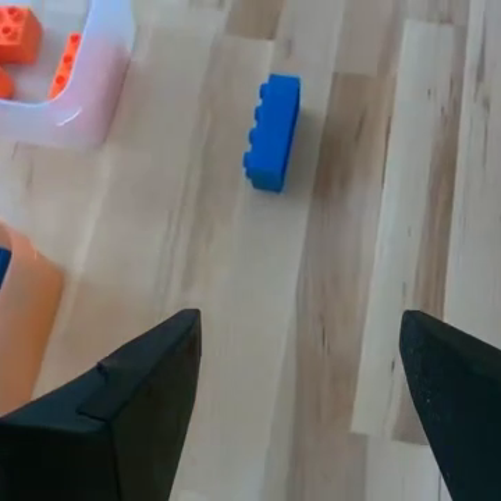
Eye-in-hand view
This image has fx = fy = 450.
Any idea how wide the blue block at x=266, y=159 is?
2.5cm
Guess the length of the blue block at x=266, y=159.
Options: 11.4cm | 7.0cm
7.0cm
